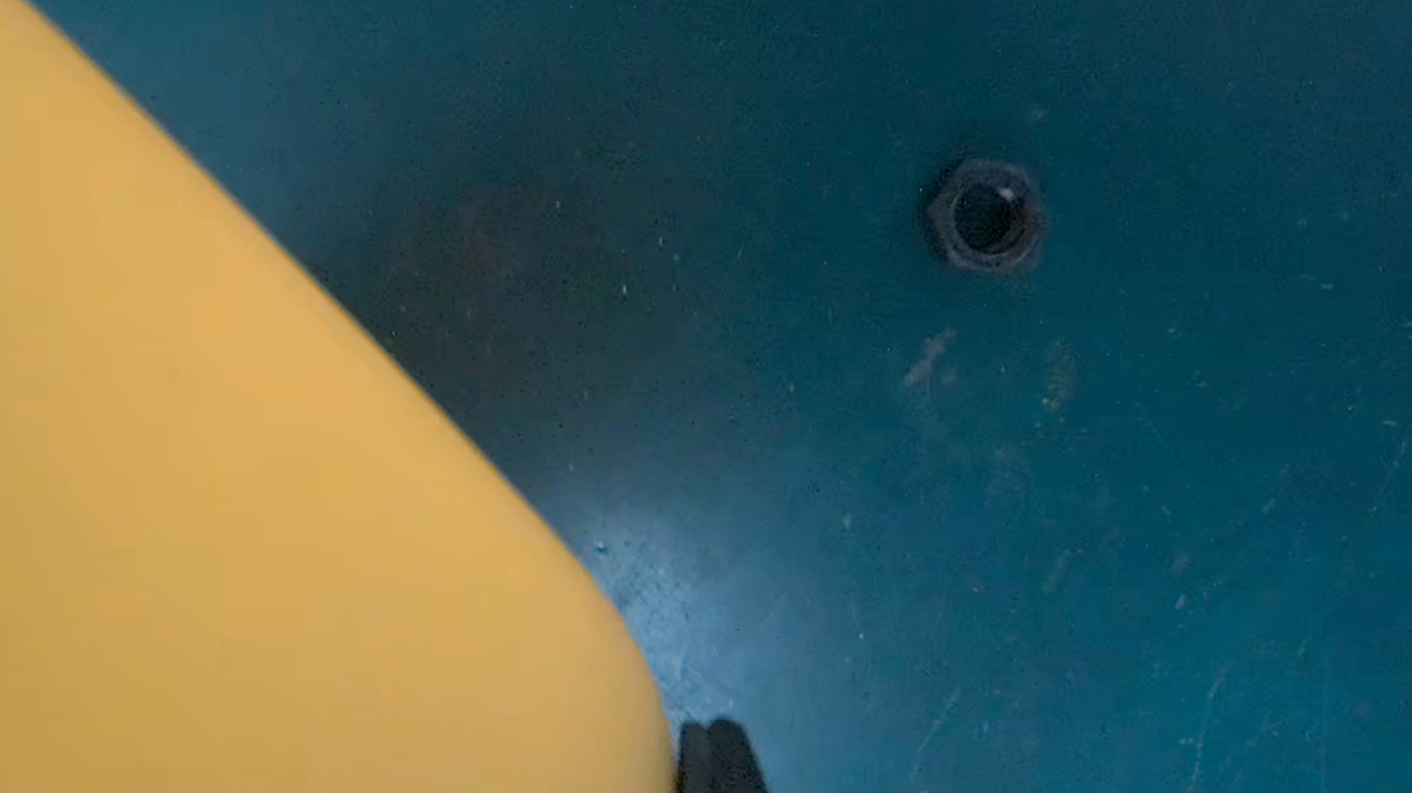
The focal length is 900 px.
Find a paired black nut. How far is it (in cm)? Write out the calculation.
Pixel: (983, 211)
Edge pixels: (926, 216), (1045, 216)
Size in pixels = 1045 - 926 = 119 px
Physical size ≈ 2.7 cm
Distance from the camera = focal length * physical size / size in pixels = 900 * 2.7 / 119 = 20.4 cm
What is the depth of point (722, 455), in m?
0.23
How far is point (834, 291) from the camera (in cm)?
22.1
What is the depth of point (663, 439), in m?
0.23
